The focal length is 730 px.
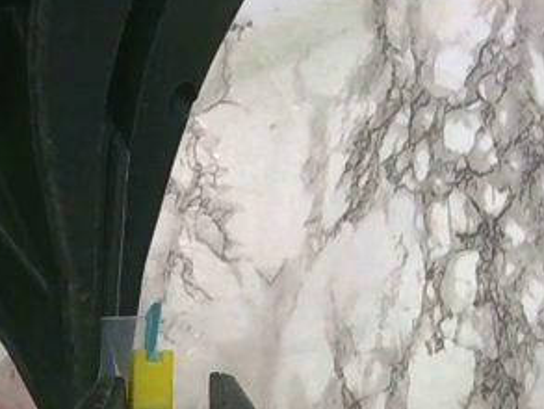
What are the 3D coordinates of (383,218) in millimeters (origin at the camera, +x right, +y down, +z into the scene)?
(65, 9, 444)

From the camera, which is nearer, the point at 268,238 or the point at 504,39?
the point at 268,238

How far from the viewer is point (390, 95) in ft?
1.534

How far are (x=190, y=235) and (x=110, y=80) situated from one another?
0.261 meters

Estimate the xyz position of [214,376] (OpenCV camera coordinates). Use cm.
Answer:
(-1.3, 3.7, 15.6)

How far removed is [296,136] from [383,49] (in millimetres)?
83

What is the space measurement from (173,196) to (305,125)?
9.2cm

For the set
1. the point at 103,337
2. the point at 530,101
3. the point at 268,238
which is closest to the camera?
the point at 103,337

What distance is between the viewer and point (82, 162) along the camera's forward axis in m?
0.149

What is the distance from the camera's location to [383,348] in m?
0.423

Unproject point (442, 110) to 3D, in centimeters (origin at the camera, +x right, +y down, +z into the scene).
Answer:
(10.4, -5.7, 47.4)

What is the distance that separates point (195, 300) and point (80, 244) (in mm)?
255

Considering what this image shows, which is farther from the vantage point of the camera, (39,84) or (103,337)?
(103,337)

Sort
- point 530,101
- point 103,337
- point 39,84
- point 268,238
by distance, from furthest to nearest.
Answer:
point 530,101
point 268,238
point 103,337
point 39,84

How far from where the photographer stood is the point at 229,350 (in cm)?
40.0

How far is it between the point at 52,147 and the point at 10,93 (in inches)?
1.09

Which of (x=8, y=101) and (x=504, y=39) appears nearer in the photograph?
(x=8, y=101)

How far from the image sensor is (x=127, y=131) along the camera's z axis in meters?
0.157

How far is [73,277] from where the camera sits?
0.500 ft

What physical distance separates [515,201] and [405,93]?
95 millimetres

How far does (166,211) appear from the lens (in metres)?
0.413

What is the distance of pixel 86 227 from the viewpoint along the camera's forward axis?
6.01 inches

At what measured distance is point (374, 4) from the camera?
48.2 centimetres
